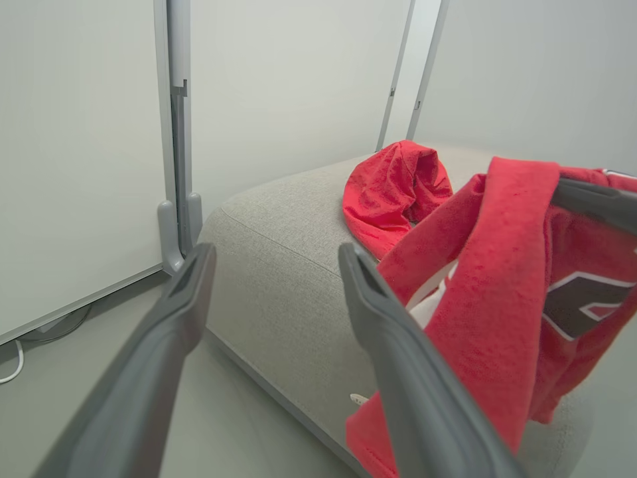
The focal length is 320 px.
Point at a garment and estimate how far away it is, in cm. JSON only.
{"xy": [546, 277], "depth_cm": 14.8}
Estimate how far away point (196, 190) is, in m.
0.80
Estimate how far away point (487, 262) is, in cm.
14.3
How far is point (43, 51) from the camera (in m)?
0.47
